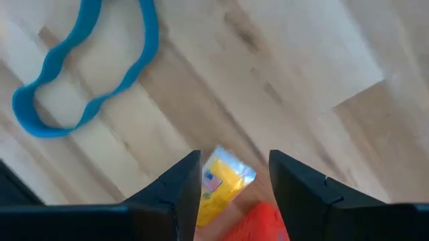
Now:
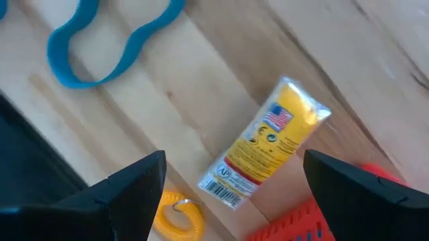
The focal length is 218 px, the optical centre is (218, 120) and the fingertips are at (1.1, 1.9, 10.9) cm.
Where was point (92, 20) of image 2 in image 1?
[57, 77]
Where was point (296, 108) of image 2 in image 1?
[225, 176]
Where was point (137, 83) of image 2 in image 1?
[98, 133]
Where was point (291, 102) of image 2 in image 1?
[221, 171]
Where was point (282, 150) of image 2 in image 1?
[214, 205]
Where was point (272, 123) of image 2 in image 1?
[207, 185]
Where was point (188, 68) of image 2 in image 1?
[142, 126]
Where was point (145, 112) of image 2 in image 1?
[106, 157]
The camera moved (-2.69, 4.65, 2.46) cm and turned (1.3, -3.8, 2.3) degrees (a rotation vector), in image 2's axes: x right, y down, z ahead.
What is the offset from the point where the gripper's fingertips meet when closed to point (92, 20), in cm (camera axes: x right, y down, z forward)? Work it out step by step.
Same point in image 1: (57, 77)
Lens distortion: small
With the camera's turn undone = (57, 77) rotated by (-1.3, 3.8, -2.3) degrees = (77, 90)
Shift in y = 90 − 20 = 70 px
Pixels from centre = 90 − 120 = -30 px
Depth = (focal length × move down − pixels from centre × move ahead) ÷ shift = (218 × 4.65 − (-30) × 2.46) ÷ 70 = (1013.7 − (-73.8)) ÷ 70 = 1087.5 ÷ 70 = 15.5 cm
Right of the camera ≈ -9.1 cm
Down from the camera ≈ -7.2 cm
Offset = (right, down, depth) − fingertips = (-9.1, -7.2, 15.5) − (1.1, 1.9, 10.9) = (-10.2, -9.1, 4.6) cm
If I closed now, would that point be between the fingertips? no
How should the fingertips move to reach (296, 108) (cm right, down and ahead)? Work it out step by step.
Same point in image 1: (225, 176)
Lens distortion: small
With the camera's turn undone = (225, 176) rotated by (-1.3, 3.8, -2.3) degrees = (242, 181)
Shift in y = 181 − 108 = 73 px
Pixels from centre = 181 − 120 = 61 px
Depth = (focal length × move down − pixels from centre × move ahead) ÷ shift = (218 × 4.65 − 61 × 2.46) ÷ 73 = (1013.7 − 150.06) ÷ 73 = 863.64 ÷ 73 = 11.8 cm
Right of the camera = (x − centre x) × depth ÷ focal length = (296 − 218) × 11.8 ÷ 218 = 4.2 cm
Down from the camera = (y − centre y) × depth ÷ focal length = (108 − 120) × 11.8 ÷ 218 = -0.6 cm
Offset = (right, down, depth) − fingertips = (4.2, -0.6, 11.8) − (1.1, 1.9, 10.9) = (3.1, -2.5, 0.9) cm
If I closed now, would that point be between the fingertips? no
